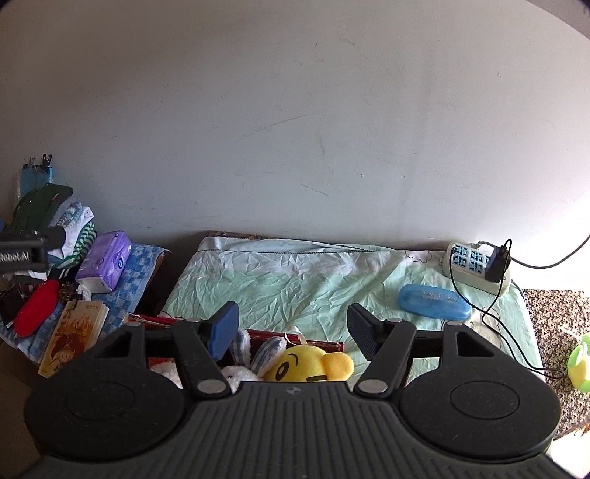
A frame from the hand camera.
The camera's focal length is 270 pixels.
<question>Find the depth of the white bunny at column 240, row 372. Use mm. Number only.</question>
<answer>253</answer>
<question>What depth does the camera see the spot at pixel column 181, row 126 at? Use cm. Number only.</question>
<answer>51.1</answer>
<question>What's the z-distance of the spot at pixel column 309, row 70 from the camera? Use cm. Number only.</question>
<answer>40.9</answer>
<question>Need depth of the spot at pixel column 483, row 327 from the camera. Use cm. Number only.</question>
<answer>42.5</answer>
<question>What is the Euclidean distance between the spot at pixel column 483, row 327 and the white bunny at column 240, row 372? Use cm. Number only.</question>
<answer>46.3</answer>
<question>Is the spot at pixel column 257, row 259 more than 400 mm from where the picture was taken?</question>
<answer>yep</answer>
